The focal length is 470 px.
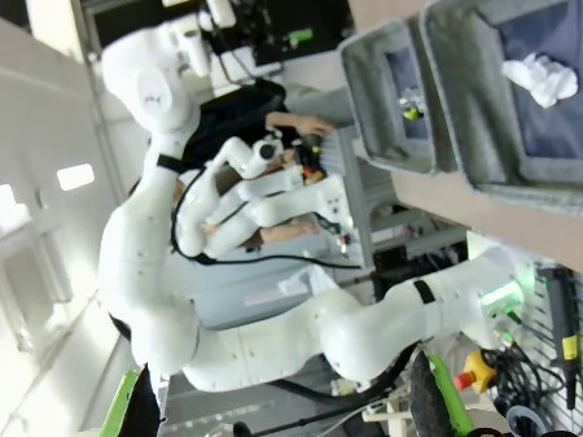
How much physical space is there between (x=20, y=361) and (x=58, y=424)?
47.7 centimetres

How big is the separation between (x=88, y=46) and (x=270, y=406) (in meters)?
4.816

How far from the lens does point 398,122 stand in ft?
2.804

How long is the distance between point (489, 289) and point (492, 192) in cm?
40.7

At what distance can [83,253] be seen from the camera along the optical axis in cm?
367.7

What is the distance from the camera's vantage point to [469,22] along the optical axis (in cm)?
49.5

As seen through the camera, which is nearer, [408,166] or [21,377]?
[408,166]

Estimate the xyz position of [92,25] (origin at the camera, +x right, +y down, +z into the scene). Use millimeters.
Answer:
(-2467, -2496, 5309)

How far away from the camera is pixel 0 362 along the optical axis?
6.533ft

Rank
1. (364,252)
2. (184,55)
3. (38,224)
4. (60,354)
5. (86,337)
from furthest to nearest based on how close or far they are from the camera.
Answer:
1. (86,337)
2. (38,224)
3. (60,354)
4. (364,252)
5. (184,55)

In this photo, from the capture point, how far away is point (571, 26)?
0.366 metres

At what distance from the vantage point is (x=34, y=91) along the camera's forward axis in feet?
11.430

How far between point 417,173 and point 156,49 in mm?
449

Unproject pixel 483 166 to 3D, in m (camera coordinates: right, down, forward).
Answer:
(0.223, -0.062, 0.518)

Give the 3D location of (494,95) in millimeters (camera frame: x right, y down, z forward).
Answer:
(239, -146, 511)

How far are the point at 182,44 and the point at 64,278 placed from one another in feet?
9.594

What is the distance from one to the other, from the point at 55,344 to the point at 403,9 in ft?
9.255

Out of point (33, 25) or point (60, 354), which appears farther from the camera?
point (33, 25)

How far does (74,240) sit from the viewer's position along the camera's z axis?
140.46 inches

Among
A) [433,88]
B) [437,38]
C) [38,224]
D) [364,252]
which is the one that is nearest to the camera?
[437,38]

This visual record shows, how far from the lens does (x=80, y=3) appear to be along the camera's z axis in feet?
17.198

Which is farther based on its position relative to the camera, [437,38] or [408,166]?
[408,166]

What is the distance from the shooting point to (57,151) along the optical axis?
12.307ft
